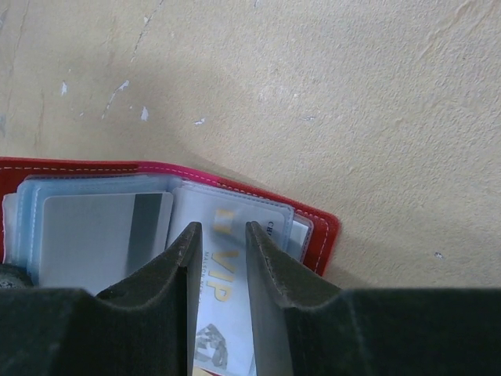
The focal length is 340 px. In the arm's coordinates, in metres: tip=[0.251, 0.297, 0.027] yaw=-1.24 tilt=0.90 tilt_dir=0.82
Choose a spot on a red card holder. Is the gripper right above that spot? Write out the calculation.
Red card holder: pixel (9, 170)
Going straight down, the gripper lands at: (232, 225)
Gap right in the picture ≈ -0.047 m
Gap up in the picture ≈ 0.028 m
Picture right, in the arm's axes = (cos(yaw), sin(yaw)) = (cos(-1.24), sin(-1.24)) = (0.325, -0.946)
Picture up, in the arm's axes = (-sin(yaw), cos(yaw)) = (0.946, 0.325)
Move = gap right × picture right + gap up × picture up = -0.047 × (0.325, -0.946) + 0.028 × (0.946, 0.325) = (0.011, 0.054) m
Target = tip + move = (0.251, 0.297) + (0.011, 0.054) = (0.262, 0.351) m
Length of the move = √(0.011² + 0.054²) = 0.055 m
Lined up (within 0.02 m)? 0.055 ≥ 0.02, so no
